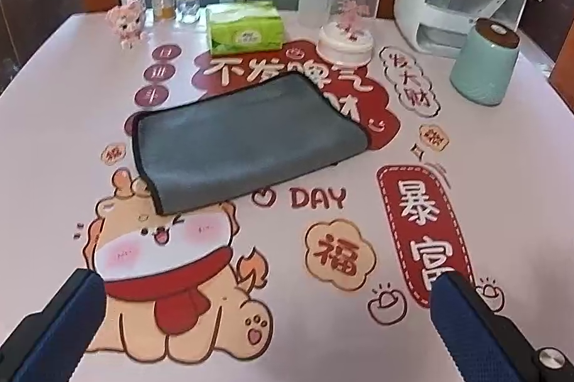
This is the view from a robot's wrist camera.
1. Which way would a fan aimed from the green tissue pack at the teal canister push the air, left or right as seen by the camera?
Right
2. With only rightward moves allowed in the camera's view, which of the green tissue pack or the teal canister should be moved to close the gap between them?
The green tissue pack
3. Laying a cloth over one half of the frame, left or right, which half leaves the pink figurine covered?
Left
